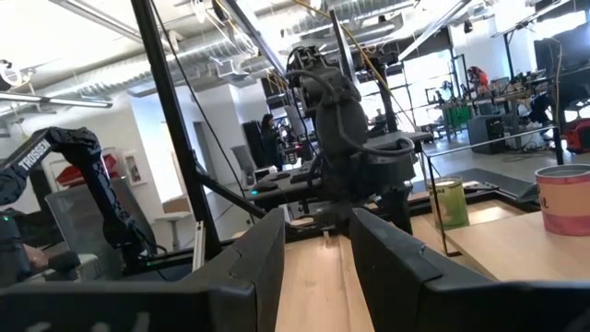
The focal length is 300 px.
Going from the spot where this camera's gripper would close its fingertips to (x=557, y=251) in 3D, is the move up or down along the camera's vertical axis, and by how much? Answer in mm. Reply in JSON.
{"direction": "down", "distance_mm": 89}

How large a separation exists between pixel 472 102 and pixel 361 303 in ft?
16.353

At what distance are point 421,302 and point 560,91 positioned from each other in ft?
16.087

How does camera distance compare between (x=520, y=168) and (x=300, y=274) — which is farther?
(x=520, y=168)

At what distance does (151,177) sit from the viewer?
4746mm

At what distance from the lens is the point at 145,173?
186.50 inches

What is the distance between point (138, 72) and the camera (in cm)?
420.4

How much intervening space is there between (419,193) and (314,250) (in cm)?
36.9

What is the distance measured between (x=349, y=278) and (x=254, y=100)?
4.751m

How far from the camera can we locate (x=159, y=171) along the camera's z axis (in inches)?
189.81

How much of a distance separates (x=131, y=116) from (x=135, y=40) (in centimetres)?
143.8

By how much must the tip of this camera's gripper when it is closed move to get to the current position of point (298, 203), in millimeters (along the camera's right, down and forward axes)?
(7, 119, 1045)

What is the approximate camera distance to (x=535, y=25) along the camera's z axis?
3.992 m

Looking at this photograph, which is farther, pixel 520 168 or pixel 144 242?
pixel 520 168

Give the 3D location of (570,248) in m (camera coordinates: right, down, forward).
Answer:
(0.354, 0.104, 0.380)

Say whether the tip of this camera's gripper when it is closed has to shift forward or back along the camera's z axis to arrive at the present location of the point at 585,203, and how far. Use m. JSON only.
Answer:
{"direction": "forward", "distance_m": 0.286}

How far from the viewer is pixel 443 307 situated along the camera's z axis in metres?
0.053

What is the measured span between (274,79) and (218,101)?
3.237ft

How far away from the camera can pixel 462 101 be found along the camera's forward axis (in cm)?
460.0

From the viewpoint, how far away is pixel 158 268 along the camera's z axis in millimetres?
818

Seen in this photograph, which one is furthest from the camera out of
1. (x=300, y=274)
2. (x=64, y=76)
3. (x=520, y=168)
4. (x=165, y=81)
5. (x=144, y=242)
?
(x=64, y=76)

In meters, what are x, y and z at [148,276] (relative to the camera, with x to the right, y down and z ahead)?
(-0.377, 0.284, 0.778)

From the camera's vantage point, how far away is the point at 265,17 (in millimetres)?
3963

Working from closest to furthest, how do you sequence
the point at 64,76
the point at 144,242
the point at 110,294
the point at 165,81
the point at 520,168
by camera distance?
the point at 110,294 < the point at 165,81 < the point at 144,242 < the point at 520,168 < the point at 64,76

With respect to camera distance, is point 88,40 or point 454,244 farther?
point 88,40

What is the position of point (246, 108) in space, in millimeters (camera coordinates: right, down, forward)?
(-782, -983, 5009)

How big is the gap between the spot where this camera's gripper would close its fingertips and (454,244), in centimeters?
44.3
